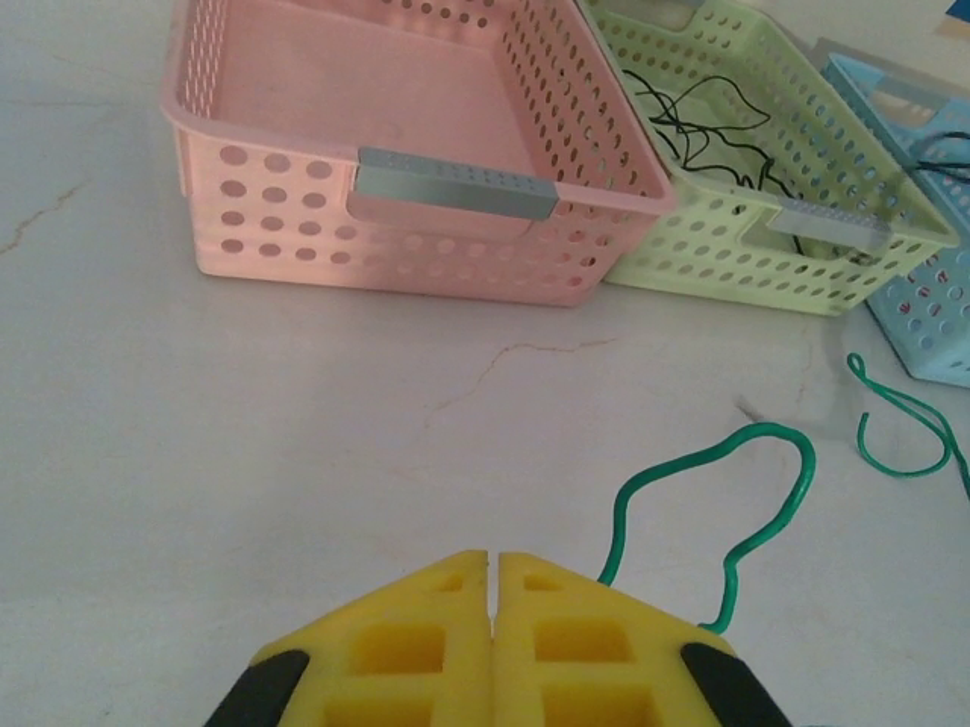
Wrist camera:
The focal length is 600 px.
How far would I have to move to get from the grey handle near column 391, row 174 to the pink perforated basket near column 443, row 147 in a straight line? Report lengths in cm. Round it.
17 cm.
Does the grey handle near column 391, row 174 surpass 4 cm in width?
No.
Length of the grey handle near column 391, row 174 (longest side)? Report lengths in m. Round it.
0.08 m.
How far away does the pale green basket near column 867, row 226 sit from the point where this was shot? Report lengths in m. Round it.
0.31 m.
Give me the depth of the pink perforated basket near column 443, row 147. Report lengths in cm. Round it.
37 cm.
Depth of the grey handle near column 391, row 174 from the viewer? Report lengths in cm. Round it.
21 cm.
